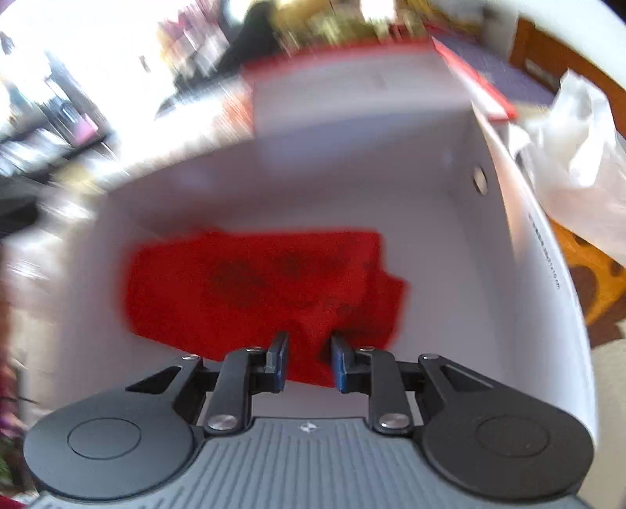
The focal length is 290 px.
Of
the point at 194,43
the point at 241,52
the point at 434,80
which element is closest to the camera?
the point at 434,80

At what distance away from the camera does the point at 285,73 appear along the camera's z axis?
40.0 centimetres

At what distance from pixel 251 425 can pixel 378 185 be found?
232 mm

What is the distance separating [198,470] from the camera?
0.133 feet

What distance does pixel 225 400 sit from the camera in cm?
6.6

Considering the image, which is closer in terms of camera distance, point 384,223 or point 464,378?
point 464,378

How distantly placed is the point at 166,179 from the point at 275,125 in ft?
0.365

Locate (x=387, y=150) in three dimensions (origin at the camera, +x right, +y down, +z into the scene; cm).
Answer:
(6.3, -9.4, 21.5)

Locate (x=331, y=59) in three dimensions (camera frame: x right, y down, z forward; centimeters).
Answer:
(3.8, -34.4, 39.2)

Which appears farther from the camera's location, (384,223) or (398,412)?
(384,223)

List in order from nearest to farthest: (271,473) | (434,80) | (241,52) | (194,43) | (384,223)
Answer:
1. (271,473)
2. (384,223)
3. (434,80)
4. (241,52)
5. (194,43)

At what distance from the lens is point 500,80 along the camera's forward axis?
1.091 feet

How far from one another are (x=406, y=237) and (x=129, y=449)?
235 mm

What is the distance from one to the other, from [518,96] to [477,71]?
8.9 cm

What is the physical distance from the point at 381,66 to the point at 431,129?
27.8cm

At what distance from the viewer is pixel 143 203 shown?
250 mm

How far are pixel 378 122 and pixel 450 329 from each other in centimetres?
16.3

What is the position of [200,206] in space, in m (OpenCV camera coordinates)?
(-0.105, -0.058, 0.265)

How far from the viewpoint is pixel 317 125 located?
198 mm

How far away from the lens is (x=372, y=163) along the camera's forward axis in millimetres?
228

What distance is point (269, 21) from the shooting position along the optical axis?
2.720 feet

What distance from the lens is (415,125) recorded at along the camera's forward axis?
0.635 ft

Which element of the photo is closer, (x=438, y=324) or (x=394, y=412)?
(x=394, y=412)
